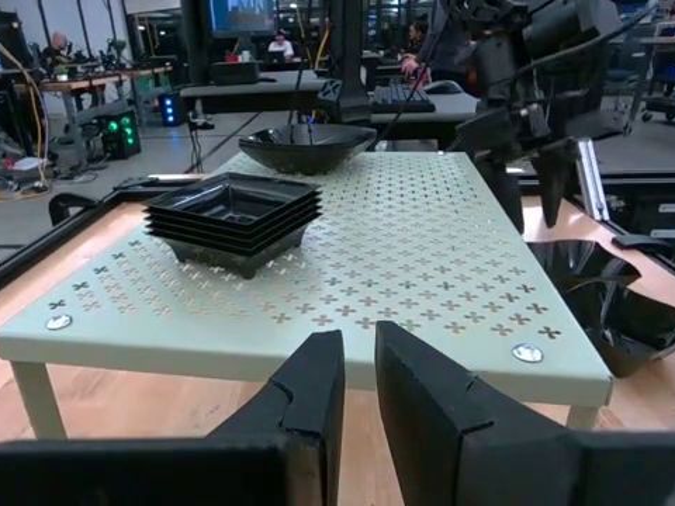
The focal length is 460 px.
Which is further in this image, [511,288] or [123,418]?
[123,418]

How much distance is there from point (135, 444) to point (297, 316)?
0.146 m

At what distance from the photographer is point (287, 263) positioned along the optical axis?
22.7 centimetres

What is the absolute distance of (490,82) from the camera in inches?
18.91

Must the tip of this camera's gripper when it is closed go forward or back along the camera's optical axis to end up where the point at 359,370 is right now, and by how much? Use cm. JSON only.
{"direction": "forward", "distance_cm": 5.0}

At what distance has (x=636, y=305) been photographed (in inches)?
15.31

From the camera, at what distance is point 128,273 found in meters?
0.216

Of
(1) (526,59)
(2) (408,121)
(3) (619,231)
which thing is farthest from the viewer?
(2) (408,121)

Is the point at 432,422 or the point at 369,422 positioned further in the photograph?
the point at 369,422

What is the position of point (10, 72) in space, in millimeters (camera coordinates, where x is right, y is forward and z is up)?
(-2434, 3232, 1346)

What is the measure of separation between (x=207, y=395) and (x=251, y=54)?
3.643 feet

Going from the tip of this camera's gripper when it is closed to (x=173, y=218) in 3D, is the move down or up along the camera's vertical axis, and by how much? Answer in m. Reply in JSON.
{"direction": "up", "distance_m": 0.037}

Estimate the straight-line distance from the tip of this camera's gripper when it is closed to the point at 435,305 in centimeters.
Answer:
8.8

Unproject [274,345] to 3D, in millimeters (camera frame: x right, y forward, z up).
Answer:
(-23, 164, -33)

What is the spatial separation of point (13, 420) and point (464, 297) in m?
0.323

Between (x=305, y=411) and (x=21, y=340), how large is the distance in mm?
159

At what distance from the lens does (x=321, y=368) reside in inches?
3.14

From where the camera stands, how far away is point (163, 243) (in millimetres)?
246

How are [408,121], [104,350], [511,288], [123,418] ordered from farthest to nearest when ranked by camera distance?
[408,121], [123,418], [511,288], [104,350]

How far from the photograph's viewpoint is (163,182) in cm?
83.1

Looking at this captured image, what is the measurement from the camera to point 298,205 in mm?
228

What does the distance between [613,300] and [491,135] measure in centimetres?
18.7

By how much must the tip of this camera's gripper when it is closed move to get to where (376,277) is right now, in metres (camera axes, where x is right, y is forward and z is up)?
(0.014, 0.103, 0.009)

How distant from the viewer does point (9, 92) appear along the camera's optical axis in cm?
332.3

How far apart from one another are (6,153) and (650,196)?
422.4cm

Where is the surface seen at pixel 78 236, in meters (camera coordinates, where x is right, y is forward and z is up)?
(-0.371, 0.626, 0.023)

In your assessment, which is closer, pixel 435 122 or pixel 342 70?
pixel 342 70
